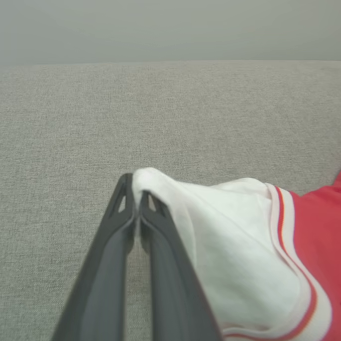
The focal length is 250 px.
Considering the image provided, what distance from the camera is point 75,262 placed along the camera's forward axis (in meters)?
0.17

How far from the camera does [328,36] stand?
64.5cm

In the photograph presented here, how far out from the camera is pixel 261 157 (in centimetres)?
25.3

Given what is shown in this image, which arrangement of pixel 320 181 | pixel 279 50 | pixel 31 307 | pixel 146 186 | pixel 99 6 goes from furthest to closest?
pixel 279 50 → pixel 99 6 → pixel 320 181 → pixel 31 307 → pixel 146 186

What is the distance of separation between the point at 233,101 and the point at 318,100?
11.5 cm

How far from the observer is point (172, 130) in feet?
0.87

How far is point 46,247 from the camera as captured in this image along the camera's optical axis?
16.7 cm

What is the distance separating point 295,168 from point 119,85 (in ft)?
0.74

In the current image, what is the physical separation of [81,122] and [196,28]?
1.501 ft

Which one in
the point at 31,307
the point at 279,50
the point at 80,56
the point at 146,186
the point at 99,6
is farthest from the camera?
the point at 279,50

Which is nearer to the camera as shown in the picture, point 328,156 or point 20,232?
point 20,232

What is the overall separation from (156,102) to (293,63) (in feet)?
0.94

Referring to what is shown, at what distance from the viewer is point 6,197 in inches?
7.29

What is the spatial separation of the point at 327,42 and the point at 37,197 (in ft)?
2.52

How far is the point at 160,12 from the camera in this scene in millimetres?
542

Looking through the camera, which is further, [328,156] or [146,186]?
[328,156]

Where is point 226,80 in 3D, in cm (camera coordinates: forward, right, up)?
(35.9, 7.9, 12.8)

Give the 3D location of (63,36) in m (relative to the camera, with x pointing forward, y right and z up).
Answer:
(0.541, -0.254, 0.326)

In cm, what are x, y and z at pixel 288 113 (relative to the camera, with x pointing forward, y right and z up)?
(31.0, 13.8, 6.8)

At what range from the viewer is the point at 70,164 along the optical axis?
8.50 inches

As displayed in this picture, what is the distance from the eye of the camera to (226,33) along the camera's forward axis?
0.60 m

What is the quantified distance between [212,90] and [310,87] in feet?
0.47
